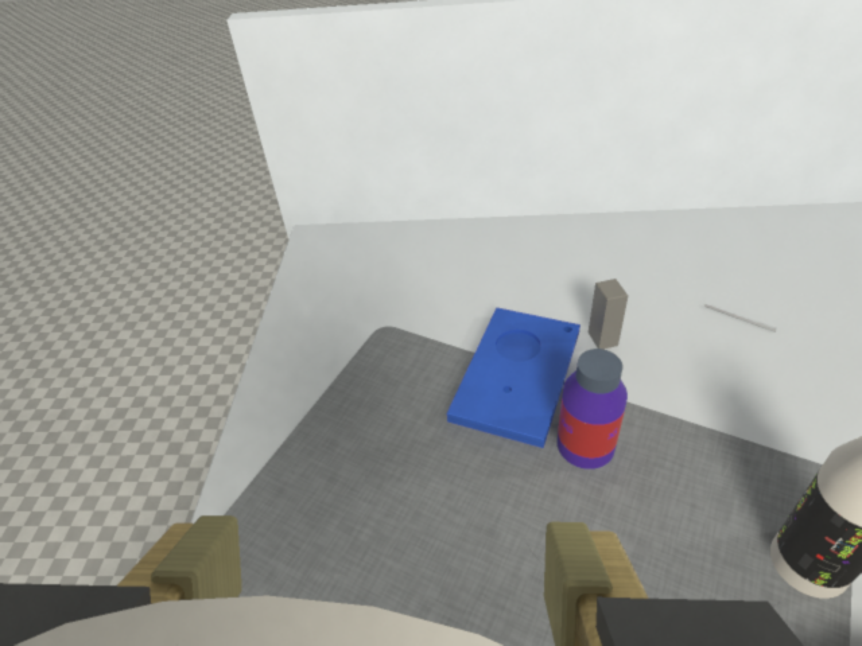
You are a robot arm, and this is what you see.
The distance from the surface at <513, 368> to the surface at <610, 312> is 0.10 m.
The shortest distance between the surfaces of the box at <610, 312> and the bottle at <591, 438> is 0.08 m.
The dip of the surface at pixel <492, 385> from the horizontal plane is 0 deg.
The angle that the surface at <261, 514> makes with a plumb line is 90 deg.
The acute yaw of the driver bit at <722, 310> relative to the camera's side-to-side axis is 38 deg.
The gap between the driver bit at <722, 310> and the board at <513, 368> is 0.13 m.
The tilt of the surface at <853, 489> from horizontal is 70 deg.
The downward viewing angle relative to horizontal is 43 deg.
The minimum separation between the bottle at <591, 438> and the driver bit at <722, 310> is 0.19 m.
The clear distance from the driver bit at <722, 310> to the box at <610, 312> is 0.10 m.
